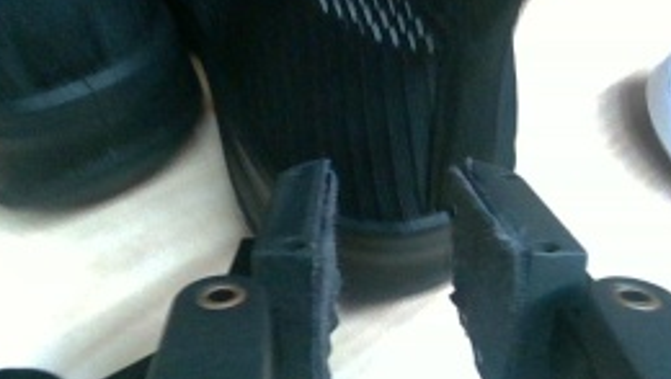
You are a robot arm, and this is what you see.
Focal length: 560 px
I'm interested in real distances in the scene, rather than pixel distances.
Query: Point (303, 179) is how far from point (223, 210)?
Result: ~10.5 cm
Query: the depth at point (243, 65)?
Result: ~15.5 cm
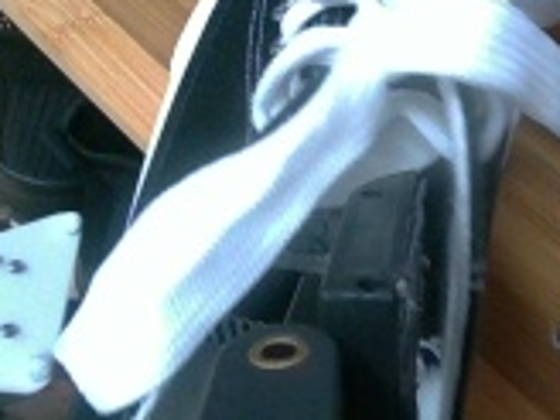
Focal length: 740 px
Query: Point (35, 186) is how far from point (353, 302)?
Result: ~33.0 cm
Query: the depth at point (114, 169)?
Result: ~29.0 cm
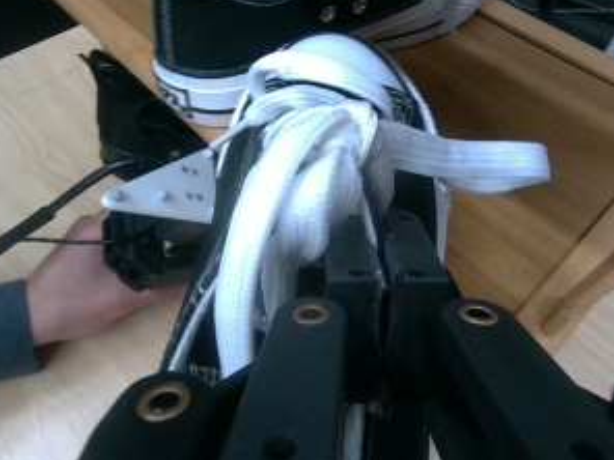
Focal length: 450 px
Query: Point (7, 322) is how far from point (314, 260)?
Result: ~30.5 cm
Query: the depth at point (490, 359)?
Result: ~6.1 cm
